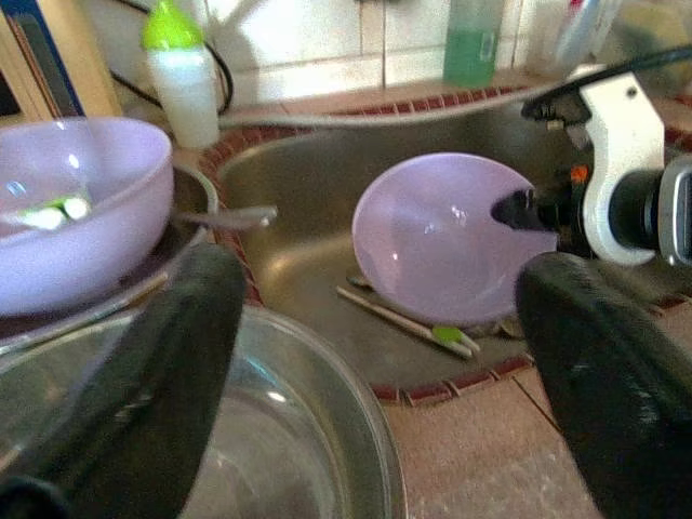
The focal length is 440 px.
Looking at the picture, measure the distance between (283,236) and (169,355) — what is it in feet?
1.303

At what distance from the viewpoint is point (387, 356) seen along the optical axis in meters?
0.397

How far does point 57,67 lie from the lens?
26.2 centimetres

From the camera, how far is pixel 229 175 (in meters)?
0.377

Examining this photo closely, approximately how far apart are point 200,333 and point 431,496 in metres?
0.110

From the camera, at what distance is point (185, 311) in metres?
0.073

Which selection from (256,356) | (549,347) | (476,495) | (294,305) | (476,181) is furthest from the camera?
(294,305)

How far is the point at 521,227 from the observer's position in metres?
0.305

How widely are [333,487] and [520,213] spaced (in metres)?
0.226

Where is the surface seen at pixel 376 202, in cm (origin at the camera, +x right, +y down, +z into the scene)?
(2.3, -4.6, 36.3)

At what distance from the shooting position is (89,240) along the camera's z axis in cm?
16.7

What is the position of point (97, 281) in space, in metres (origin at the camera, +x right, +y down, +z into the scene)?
(-0.105, 0.010, 0.182)

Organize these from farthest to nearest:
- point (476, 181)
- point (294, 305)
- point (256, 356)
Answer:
point (294, 305), point (476, 181), point (256, 356)

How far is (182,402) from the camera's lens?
68mm

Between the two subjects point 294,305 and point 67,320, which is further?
point 294,305

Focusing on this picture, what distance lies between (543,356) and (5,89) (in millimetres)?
317

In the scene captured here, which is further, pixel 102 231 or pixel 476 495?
pixel 102 231

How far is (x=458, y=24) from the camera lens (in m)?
0.483

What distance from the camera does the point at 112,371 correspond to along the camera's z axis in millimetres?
60

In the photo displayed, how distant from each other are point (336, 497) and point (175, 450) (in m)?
0.090

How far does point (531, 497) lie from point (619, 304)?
0.333 ft

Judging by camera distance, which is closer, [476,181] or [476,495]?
[476,495]

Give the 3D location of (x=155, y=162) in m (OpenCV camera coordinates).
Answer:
(-0.109, -0.053, 0.244)
